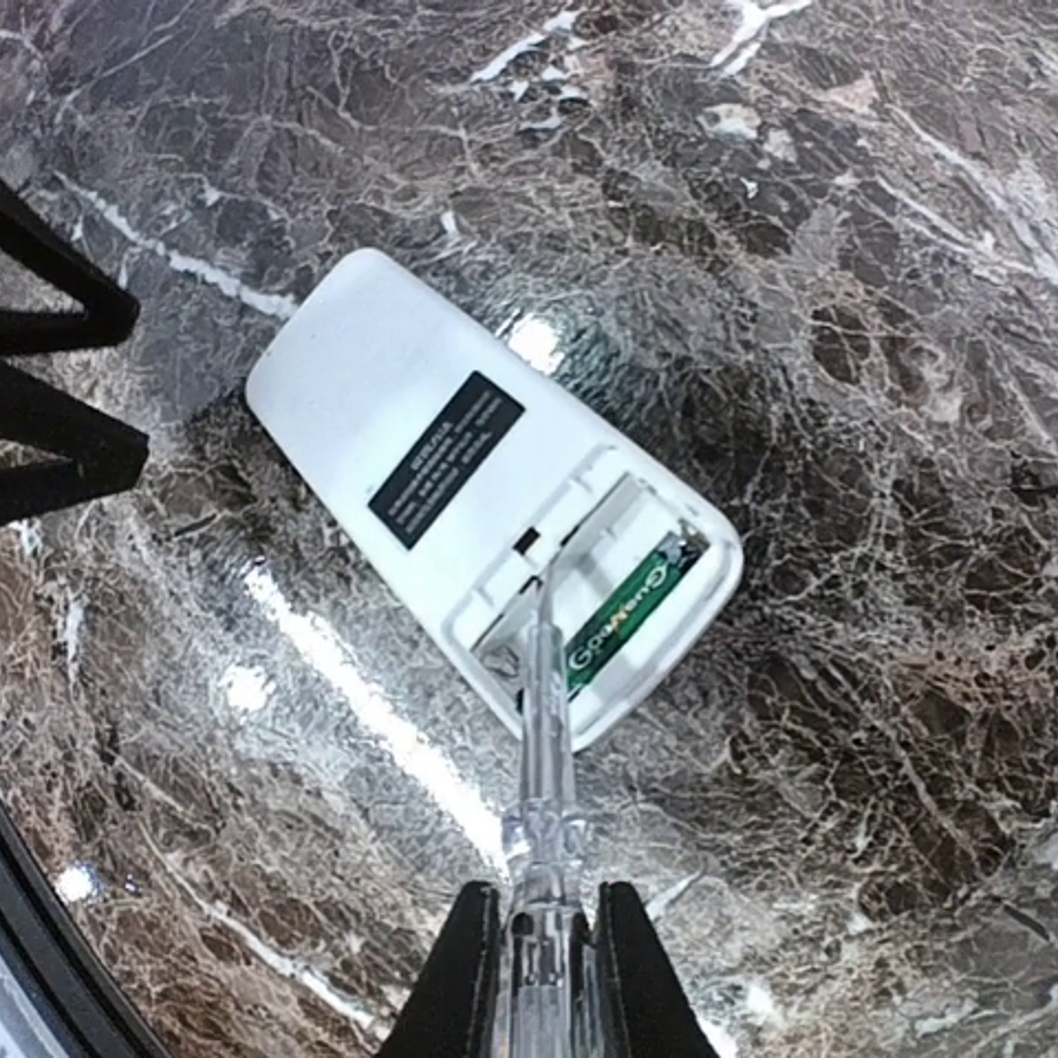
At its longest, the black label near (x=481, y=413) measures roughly 1.4 in.
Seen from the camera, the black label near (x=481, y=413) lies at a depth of 5.9 in.
